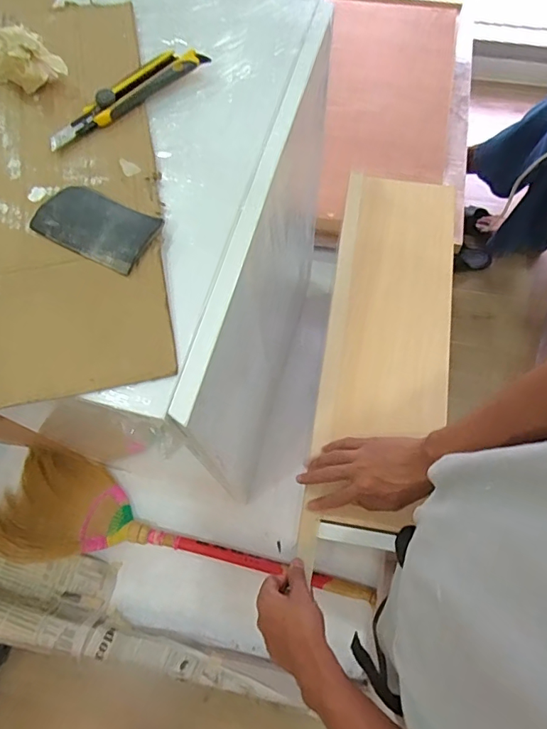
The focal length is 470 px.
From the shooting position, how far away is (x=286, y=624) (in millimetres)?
518

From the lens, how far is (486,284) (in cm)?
158.9

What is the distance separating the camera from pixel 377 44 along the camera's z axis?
1244mm

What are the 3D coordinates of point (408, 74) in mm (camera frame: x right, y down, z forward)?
(354, -759, 1237)

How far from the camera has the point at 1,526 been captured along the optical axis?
945 mm

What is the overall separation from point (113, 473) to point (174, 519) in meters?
0.164

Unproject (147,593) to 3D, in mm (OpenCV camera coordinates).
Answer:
(-255, 463, 956)

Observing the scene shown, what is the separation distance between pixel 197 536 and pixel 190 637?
18.7 cm

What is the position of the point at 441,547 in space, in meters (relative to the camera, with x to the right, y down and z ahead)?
(0.138, 0.150, 0.387)

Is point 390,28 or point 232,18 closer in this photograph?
point 232,18

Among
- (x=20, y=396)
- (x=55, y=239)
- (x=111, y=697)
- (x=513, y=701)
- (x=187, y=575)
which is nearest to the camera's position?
(x=513, y=701)

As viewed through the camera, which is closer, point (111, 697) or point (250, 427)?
point (250, 427)

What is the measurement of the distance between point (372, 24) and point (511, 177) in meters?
0.576

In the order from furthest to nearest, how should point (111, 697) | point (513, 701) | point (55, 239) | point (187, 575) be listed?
1. point (111, 697)
2. point (187, 575)
3. point (55, 239)
4. point (513, 701)

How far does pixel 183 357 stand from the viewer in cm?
42.1

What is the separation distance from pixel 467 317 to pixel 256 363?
83.8 cm

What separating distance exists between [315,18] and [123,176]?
12.67 inches

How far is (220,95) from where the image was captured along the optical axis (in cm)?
53.4

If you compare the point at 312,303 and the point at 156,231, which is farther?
the point at 312,303

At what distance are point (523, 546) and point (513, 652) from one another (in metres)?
0.061

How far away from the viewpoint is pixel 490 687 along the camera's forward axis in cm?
28.3

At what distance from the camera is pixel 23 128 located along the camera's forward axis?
516 mm

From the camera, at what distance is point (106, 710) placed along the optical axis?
1.154m
